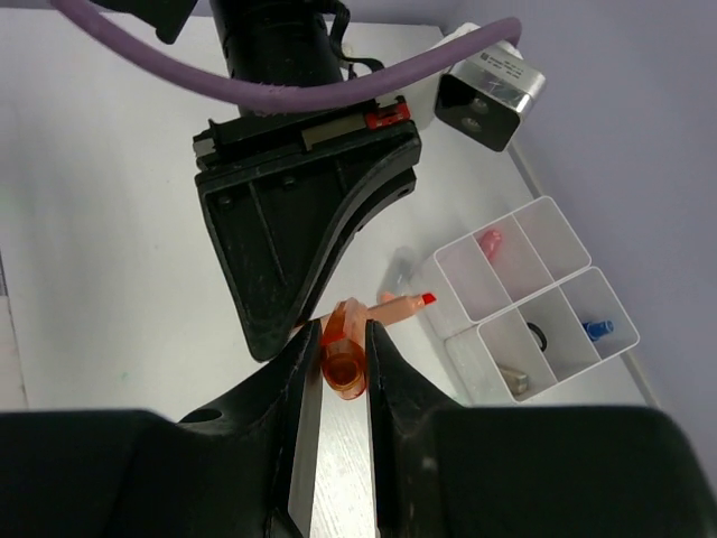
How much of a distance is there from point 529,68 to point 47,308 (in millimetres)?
436

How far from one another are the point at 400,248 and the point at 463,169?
19.3 centimetres

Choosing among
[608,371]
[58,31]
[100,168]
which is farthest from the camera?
[608,371]

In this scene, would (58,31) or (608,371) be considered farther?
(608,371)

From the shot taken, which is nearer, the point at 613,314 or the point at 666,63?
the point at 613,314

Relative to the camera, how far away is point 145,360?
16.37 inches

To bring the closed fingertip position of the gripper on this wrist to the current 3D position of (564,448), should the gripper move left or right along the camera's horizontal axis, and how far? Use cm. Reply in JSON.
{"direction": "right", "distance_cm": 2.0}

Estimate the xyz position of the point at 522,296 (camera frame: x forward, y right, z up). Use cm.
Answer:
(53.4, 19.6, -2.9)

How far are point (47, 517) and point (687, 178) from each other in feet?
2.292

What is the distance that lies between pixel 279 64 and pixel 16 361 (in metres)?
0.359

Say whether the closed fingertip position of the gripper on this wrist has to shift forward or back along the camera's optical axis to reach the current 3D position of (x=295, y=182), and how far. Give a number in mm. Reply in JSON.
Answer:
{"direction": "forward", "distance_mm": 50}

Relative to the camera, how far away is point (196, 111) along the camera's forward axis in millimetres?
546

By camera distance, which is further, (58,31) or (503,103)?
(58,31)

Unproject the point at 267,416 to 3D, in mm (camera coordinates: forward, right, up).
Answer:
(72, -15, -23)

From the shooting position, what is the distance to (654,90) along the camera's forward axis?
567 millimetres

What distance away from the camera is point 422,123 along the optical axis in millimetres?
224

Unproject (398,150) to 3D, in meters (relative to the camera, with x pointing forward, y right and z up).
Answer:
(0.191, 0.016, 0.053)

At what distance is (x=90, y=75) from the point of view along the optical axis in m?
0.511

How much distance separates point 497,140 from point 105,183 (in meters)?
0.423

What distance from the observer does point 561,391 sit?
0.578m

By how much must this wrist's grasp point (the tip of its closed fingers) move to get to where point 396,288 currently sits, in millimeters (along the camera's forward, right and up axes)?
(392, 48, -1)

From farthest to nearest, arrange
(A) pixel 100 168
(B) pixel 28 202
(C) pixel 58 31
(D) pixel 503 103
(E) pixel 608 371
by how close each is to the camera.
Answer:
(E) pixel 608 371 > (C) pixel 58 31 > (A) pixel 100 168 > (B) pixel 28 202 > (D) pixel 503 103

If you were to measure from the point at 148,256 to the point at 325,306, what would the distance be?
0.637 feet

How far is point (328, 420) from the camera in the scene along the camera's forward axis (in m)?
0.455

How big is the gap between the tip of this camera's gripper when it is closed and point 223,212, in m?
0.087

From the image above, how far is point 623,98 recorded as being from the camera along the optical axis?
1.971 feet

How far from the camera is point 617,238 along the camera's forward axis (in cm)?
65.1
